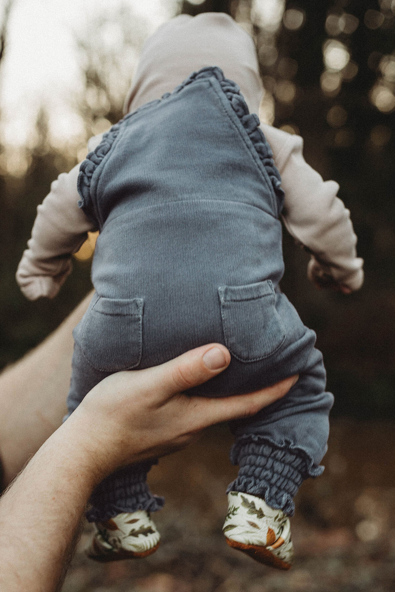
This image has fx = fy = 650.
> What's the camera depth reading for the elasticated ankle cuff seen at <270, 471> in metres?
It's 0.603 m away.
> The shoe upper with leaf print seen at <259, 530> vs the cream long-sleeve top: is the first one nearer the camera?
Yes
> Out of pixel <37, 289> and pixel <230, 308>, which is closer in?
Closer: pixel <230, 308>
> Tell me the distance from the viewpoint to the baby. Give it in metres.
0.567 m from the camera.
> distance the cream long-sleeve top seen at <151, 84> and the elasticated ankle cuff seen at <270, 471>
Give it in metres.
Around 0.415 m.
